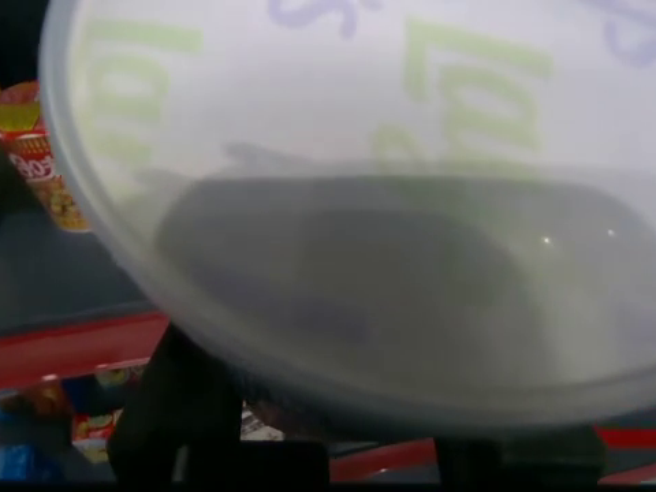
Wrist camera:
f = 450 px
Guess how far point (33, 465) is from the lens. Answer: approx. 53.0 cm
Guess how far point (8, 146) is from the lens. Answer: approx. 28.8 cm
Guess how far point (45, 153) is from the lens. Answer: approx. 29.7 cm
